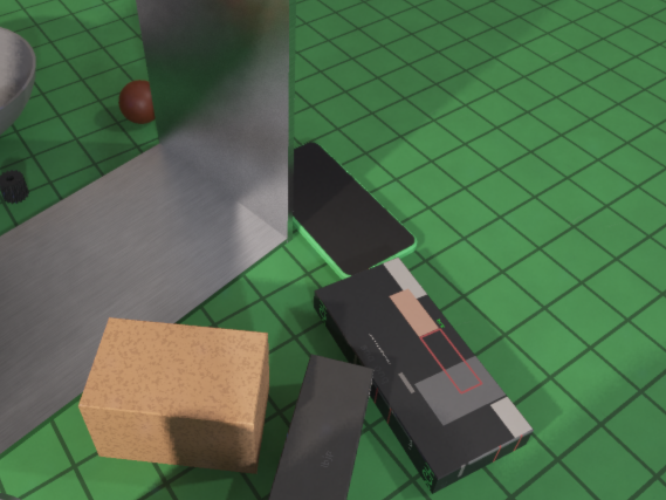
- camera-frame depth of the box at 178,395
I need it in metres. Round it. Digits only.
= 0.42
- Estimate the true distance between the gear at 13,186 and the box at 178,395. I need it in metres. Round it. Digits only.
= 0.29
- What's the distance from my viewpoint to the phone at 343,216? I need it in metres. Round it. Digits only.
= 0.61
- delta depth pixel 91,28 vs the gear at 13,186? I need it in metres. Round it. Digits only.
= 0.20
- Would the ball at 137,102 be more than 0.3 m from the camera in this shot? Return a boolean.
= True
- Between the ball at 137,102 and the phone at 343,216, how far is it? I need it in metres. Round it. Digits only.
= 0.23
